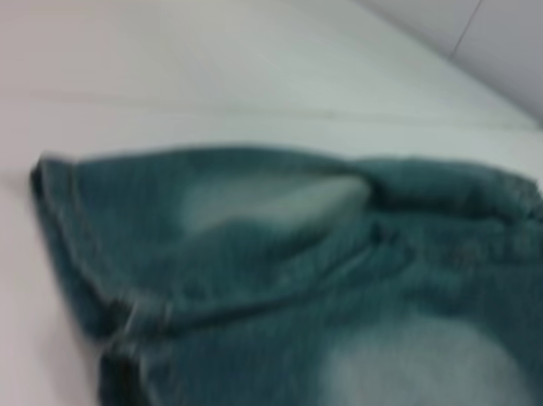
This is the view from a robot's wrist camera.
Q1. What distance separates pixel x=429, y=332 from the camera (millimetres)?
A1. 387 mm

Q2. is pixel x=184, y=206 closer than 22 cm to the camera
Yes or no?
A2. No

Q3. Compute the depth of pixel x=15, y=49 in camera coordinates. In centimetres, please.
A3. 53.9 cm

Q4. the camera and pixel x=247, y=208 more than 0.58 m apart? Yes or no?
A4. No

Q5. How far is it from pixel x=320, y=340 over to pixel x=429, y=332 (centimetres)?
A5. 8.7 cm

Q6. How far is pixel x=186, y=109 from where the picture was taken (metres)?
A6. 0.560 m

